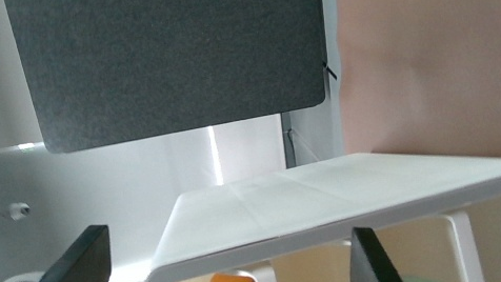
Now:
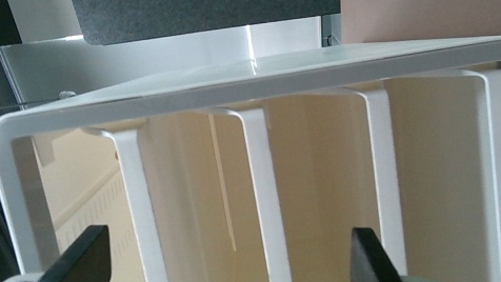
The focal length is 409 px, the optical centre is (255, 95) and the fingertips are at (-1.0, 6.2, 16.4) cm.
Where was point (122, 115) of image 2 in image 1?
[266, 254]
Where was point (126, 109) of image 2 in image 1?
[270, 249]
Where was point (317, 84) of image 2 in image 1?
[419, 213]
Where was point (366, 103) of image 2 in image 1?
[452, 224]
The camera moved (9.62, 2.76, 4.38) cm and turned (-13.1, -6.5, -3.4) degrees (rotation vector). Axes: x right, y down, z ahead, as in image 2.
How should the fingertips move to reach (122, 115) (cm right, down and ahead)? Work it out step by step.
Match in image 1: (266, 254)
Lens distortion: small
Corrected for the turn = (266, 254) rotated by (13.1, 6.5, 3.4) degrees = (305, 156)
Parallax in x = 305 - 122 = 183 px
Pixels from centre = 305 - 255 = 50 px
Depth = (focal length * move right - pixels from centre * move ahead) / parallax = (409 * 9.62 - 50 * 4.38) / 183 = (3934.58 - 219) / 183 = 3715.58 / 183 = 20.3 cm
Right of the camera = (x - centre x) * depth / focal length = (122 - 255) * 20.3 / 409 = -6.6 cm
Down from the camera = (y - centre y) * depth / focal length = (115 - 95) * 20.3 / 409 = 1.0 cm
Offset = (right, down, depth) - fingertips = (-6.6, 1.0, 20.3) - (-1.0, 6.2, 16.4) = (-5.6, -5.2, 3.9) cm
Would closing now pinch that exact spot? no
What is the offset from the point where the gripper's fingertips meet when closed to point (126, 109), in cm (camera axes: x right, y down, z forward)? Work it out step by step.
Match in image 1: (270, 249)
Lens distortion: small
Corrected for the turn = (270, 249) rotated by (13.1, 6.5, 3.4) degrees = (309, 152)
Parallax in x = 309 - 126 = 183 px
Pixels from centre = 309 - 255 = 54 px
Depth = (focal length * move right - pixels from centre * move ahead) / parallax = (409 * 9.62 - 54 * 4.38) / 183 = (3934.58 - 236.52) / 183 = 3698.06 / 183 = 20.2 cm
Right of the camera = (x - centre x) * depth / focal length = (126 - 255) * 20.2 / 409 = -6.4 cm
Down from the camera = (y - centre y) * depth / focal length = (109 - 95) * 20.2 / 409 = 0.7 cm
Offset = (right, down, depth) - fingertips = (-6.4, 0.7, 20.2) - (-1.0, 6.2, 16.4) = (-5.4, -5.5, 3.8) cm
Would closing now pinch that exact spot? no
